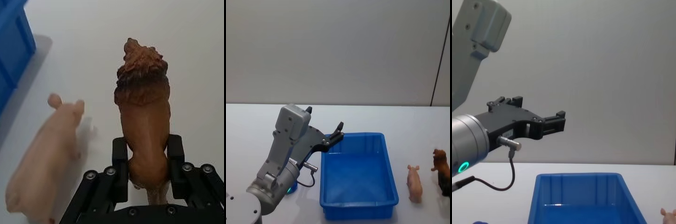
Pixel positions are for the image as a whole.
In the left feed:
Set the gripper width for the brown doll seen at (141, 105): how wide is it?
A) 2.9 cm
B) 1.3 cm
A
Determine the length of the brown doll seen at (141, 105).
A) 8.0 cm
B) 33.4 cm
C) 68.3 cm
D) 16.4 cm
A
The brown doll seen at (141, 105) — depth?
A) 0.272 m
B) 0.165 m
B
